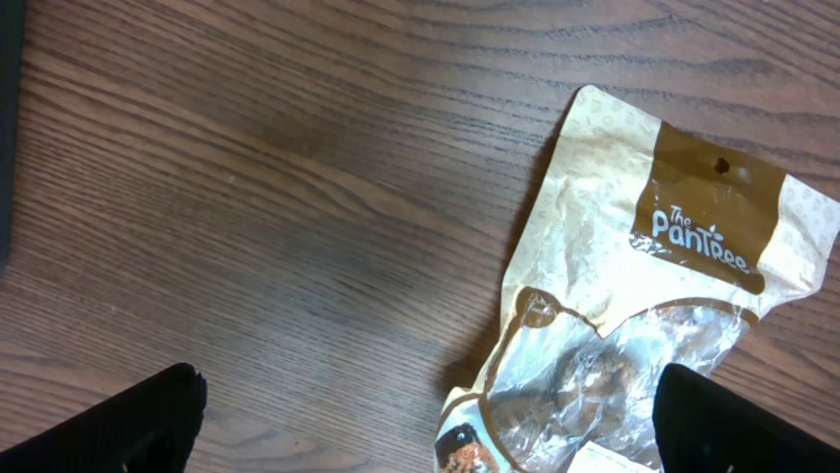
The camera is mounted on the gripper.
What's the distance from the claw tips to the brown header seen at x=706, y=209? Roughly is fine.

173mm

Which side would I find the beige snack pouch seen at x=677, y=238 on relative to my fingers, left or right?

right

Would the hand remain short of the beige snack pouch seen at x=677, y=238 following a 200mm forward move along its axis? Return a boolean.

false

